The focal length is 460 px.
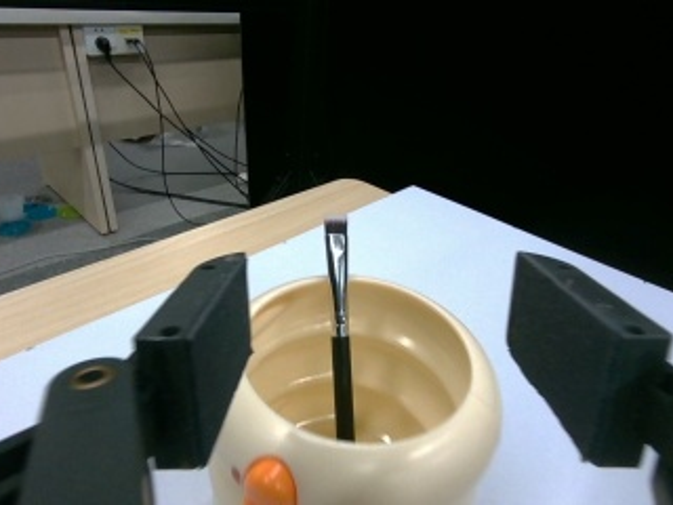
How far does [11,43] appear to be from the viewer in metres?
1.253

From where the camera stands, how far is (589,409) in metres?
0.079

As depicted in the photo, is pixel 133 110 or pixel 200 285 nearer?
pixel 200 285

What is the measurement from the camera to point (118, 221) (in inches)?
69.18

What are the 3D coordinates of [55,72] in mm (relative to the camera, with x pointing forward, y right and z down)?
(1356, -830, -532)

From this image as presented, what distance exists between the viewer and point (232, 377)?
88 millimetres

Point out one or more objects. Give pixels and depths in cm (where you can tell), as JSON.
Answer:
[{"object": "cup", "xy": [425, 442], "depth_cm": 12.6}, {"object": "brush", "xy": [337, 316]}]

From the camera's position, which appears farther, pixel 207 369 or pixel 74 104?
pixel 74 104

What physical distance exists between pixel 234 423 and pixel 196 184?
2.063m

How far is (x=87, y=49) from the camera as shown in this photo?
4.472 ft

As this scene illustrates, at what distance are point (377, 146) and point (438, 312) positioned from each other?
3.281 ft

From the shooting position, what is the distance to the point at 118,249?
5.298 feet

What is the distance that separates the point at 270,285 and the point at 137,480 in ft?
0.996

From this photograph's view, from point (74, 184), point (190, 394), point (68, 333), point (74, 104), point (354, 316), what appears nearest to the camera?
point (190, 394)

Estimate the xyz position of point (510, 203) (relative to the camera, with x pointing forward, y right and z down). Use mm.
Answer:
(921, 353, -101)

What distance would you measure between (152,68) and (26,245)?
76.7 centimetres

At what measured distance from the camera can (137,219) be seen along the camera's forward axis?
5.836 ft

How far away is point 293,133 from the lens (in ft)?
4.412
